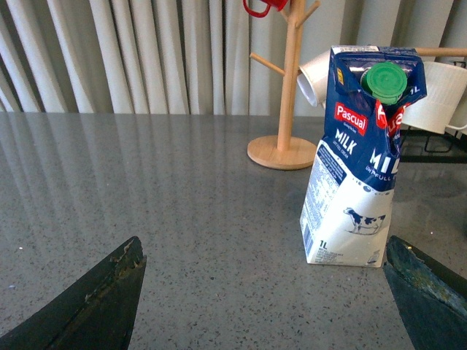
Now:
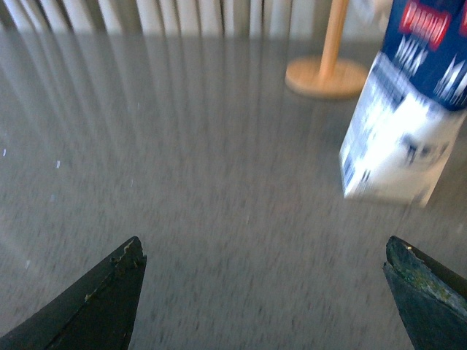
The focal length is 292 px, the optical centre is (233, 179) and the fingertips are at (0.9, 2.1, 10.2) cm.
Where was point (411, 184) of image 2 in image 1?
[362, 250]
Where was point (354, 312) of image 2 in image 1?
out of view
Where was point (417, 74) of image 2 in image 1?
[351, 157]
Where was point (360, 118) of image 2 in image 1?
[312, 193]
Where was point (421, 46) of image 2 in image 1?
[351, 136]
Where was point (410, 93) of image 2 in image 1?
[348, 172]
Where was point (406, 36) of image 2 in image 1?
[339, 129]
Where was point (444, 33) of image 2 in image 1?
[365, 128]
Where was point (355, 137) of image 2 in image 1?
[310, 209]
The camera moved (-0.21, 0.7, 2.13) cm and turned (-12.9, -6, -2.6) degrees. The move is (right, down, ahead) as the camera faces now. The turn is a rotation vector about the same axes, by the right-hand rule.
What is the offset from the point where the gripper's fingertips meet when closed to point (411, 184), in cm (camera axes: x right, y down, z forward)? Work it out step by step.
Same point in image 1: (362, 250)
Lens distortion: small
Corrected for the turn = (362, 250) rotated by (12.9, 6, 2.6) degrees = (394, 191)
Disparity in x = 394 - 411 = -17 px
Pixels from centre = 394 - 233 = 161 px
Depth = (focal length × move right - pixels from centre × move ahead) / disparity = (292 × (-0.21) - 161 × 2.13) / (-17) = (-61.32 - 342.93) / (-17) = -404.25 / (-17) = 23.8 cm
Right of the camera = (x - centre x) × depth / focal length = (411 - 233) × 23.8 / 292 = 14.5 cm
Down from the camera = (y - centre y) × depth / focal length = (184 - 179) × 23.8 / 292 = 0.4 cm
From the fingertips = (right, down, depth) - fingertips = (14.5, 0.4, 23.8) - (0.9, 2.1, 10.2) = (13.6, -1.7, 13.6) cm
Is that point where the fingertips would close? no
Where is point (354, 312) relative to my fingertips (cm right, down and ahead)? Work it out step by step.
Same point in image 1: out of view, so can't triangulate
Depth ≈ 20.0 cm
Right of the camera = (x - centre x) × depth / focal length = (354 - 233) × 20.0 / 292 = 8.3 cm
Down from the camera = (y - centre y) × depth / focal length = (312 - 179) × 20.0 / 292 = 9.1 cm
From the fingertips = (right, down, depth) - fingertips = (8.3, 9.1, 20.0) - (0.9, 2.1, 10.2) = (7.4, 7.0, 9.8) cm
Is that point where the fingertips would close? no
